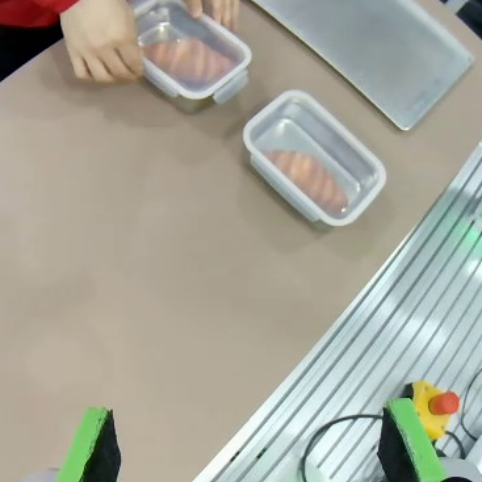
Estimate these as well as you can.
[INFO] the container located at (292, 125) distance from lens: 68.5 cm
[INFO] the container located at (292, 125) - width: 19.5 cm
